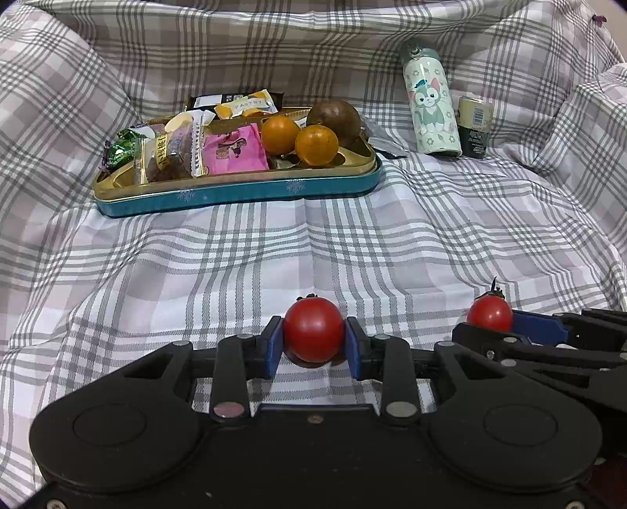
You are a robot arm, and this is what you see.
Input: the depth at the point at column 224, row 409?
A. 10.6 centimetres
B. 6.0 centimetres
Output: B. 6.0 centimetres
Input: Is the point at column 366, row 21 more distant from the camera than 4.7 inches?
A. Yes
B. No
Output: A. Yes
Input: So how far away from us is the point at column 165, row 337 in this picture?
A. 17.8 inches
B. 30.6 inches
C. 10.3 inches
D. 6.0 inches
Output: D. 6.0 inches
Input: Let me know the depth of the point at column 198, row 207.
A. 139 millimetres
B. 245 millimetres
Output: B. 245 millimetres
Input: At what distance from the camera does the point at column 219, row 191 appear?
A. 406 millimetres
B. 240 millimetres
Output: B. 240 millimetres
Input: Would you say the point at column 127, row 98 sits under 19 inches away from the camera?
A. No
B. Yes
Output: B. Yes
